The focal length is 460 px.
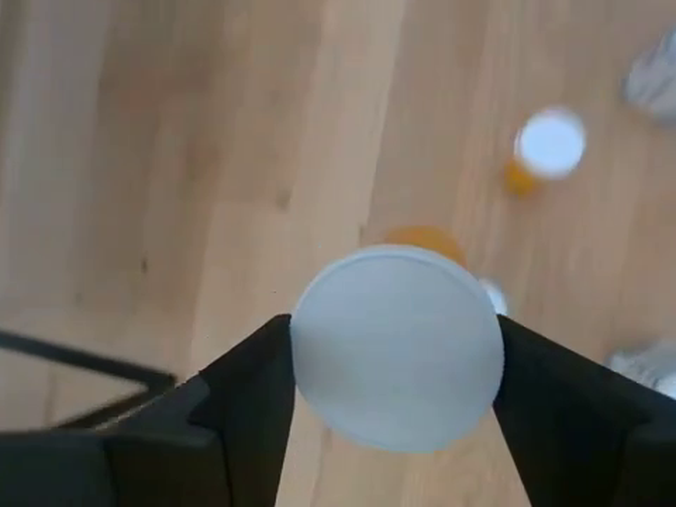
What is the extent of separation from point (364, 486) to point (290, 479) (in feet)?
0.142

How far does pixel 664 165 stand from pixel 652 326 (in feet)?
0.275

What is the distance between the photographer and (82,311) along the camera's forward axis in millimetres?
291

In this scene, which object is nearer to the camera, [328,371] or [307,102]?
[328,371]

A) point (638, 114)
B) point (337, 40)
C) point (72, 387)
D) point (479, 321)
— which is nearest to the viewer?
point (479, 321)

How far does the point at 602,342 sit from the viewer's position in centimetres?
23.6

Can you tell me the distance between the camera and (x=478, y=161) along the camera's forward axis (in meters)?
0.249

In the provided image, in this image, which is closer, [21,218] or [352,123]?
[352,123]

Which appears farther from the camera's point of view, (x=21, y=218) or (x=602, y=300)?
(x=21, y=218)

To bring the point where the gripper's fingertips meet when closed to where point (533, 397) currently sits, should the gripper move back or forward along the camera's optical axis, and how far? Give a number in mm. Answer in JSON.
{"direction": "back", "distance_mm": 30}

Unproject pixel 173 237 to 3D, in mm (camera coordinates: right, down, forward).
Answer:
(-100, -10, 281)

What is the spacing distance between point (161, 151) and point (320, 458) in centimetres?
20.8

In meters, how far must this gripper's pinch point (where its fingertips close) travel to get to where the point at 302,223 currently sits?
0.165

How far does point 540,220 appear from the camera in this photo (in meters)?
0.243

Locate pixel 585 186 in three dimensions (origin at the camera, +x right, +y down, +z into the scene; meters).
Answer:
(0.131, -0.036, 0.239)

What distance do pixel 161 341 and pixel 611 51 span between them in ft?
0.997

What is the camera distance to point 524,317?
0.799 feet

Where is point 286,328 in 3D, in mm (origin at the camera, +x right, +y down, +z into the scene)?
(-11, 16, 96)

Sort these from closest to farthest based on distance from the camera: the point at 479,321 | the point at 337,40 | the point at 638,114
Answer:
the point at 479,321 → the point at 638,114 → the point at 337,40

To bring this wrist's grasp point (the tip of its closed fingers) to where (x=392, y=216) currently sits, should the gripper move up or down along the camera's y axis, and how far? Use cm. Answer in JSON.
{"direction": "up", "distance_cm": 4.1}

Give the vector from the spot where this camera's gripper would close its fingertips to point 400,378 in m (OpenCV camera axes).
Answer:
(0.000, 0.005, -0.018)

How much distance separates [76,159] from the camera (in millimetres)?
294

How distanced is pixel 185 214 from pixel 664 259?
0.268 meters

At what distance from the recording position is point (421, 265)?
3.42 inches

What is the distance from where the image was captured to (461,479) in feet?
0.814

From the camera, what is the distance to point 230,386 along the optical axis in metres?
0.070

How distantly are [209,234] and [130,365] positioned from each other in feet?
0.317
